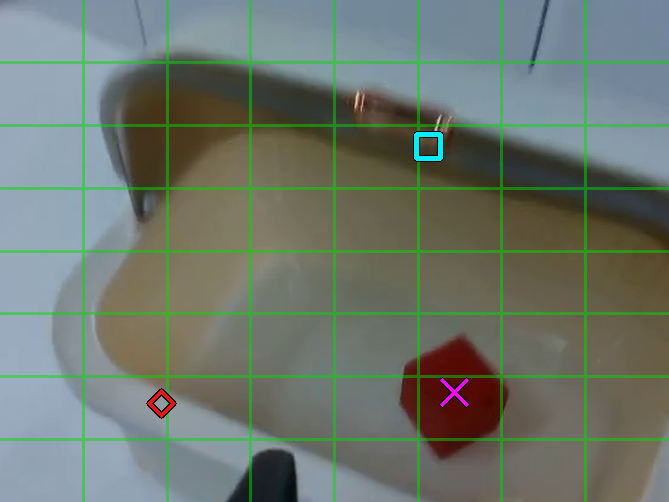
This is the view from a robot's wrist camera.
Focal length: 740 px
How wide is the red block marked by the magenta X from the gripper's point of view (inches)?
2.7 inches wide.
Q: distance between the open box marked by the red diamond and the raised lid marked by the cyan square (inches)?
Best guess: 7.4 inches.
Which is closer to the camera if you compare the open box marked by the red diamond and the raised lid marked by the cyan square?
The raised lid is in front.
